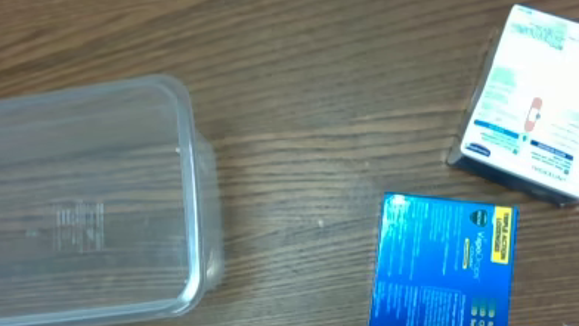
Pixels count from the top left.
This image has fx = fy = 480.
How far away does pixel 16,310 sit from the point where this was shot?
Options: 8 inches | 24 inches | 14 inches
14 inches
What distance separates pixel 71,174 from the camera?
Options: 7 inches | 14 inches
14 inches
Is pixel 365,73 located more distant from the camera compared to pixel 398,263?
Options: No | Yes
Yes
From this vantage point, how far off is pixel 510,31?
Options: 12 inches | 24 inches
12 inches
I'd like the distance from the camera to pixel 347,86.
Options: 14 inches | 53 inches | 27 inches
14 inches
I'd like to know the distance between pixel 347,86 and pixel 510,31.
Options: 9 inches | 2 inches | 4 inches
4 inches
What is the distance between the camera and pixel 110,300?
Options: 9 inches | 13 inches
13 inches
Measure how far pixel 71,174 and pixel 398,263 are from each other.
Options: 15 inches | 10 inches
10 inches
